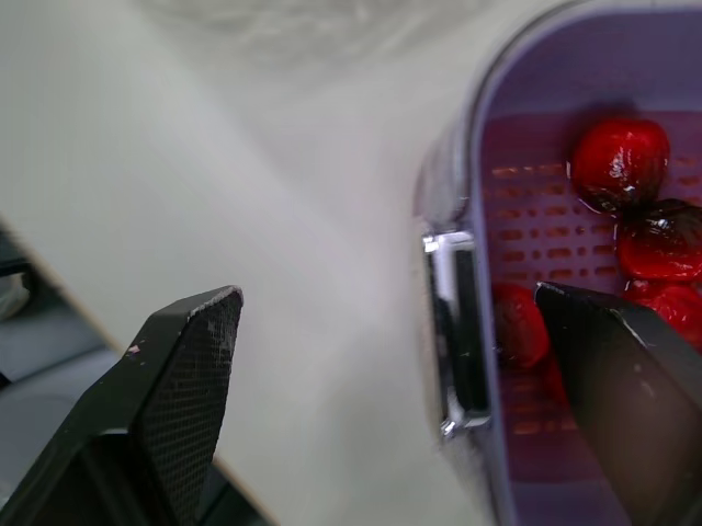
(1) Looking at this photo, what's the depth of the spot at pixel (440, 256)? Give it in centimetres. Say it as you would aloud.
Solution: Nine centimetres.
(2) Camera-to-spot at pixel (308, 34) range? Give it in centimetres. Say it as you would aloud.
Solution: Sixteen centimetres.
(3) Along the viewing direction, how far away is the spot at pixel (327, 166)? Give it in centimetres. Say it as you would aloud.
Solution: Sixteen centimetres.
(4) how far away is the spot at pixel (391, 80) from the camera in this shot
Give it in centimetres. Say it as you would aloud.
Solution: Seventeen centimetres.
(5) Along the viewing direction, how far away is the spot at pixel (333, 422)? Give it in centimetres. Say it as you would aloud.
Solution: Sixteen centimetres.
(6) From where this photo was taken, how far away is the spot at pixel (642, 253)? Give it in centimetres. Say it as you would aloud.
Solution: Fifteen centimetres.
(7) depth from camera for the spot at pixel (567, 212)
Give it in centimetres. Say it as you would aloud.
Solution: Sixteen centimetres.
